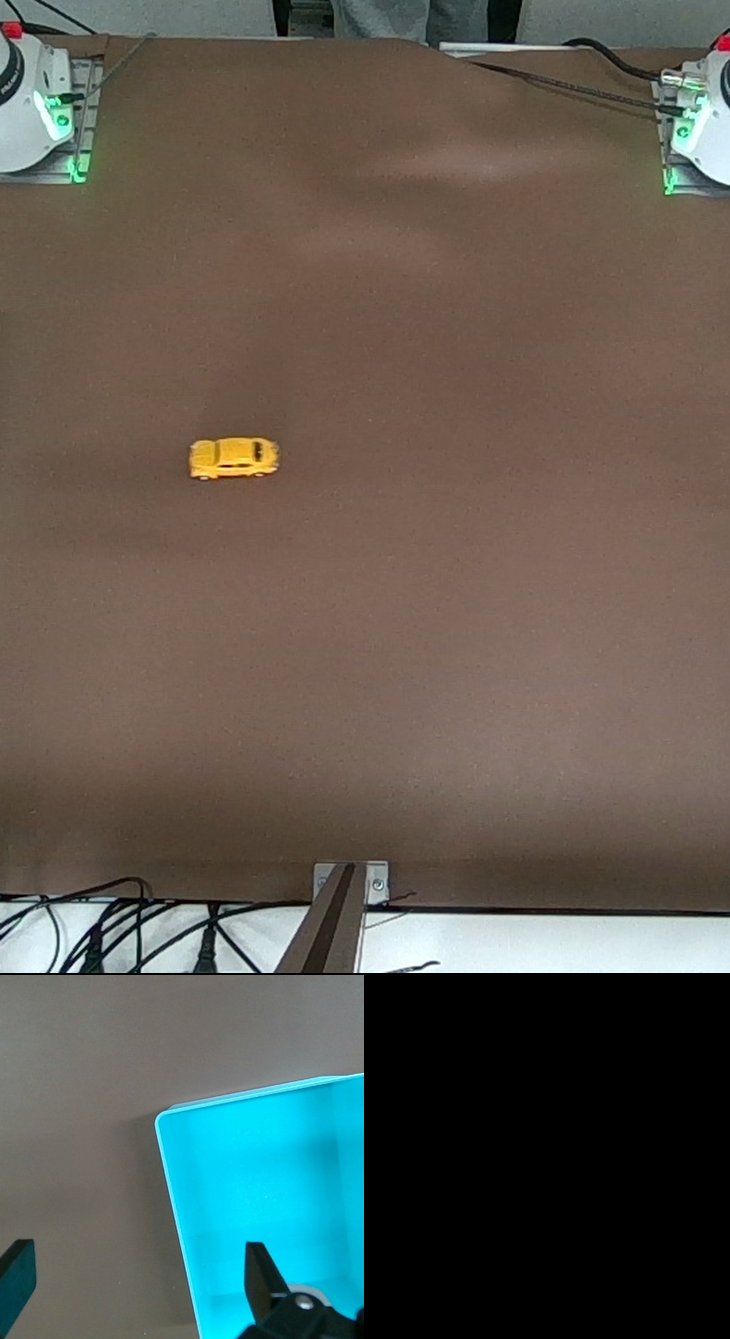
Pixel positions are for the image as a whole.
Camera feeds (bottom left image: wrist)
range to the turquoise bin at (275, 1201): 0.508 m
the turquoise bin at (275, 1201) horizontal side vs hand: right
